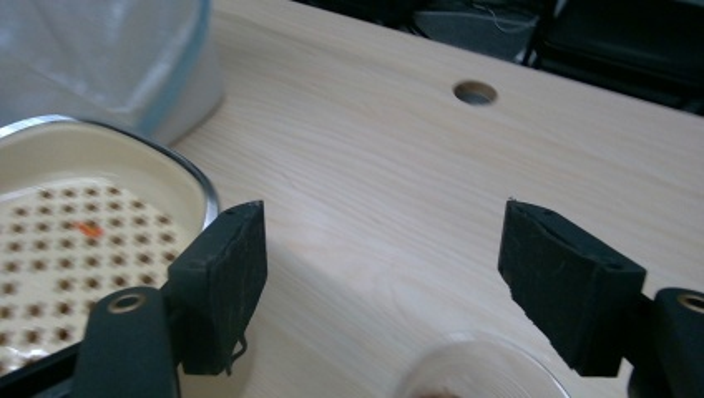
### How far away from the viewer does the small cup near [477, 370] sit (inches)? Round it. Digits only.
9

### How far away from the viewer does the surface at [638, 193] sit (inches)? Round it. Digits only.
12

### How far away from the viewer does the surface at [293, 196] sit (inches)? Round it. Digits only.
12

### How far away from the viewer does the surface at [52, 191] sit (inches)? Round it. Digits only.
7

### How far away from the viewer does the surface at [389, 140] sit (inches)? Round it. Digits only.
14

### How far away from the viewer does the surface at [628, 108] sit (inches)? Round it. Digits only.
15

